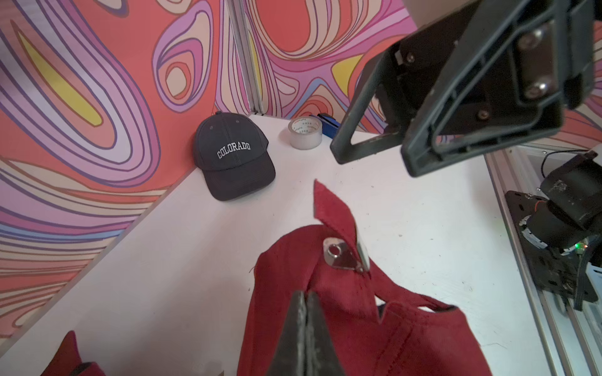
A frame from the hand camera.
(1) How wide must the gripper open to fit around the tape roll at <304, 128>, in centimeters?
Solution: For the tape roll at <304, 128>, the width is 8.9 cm.
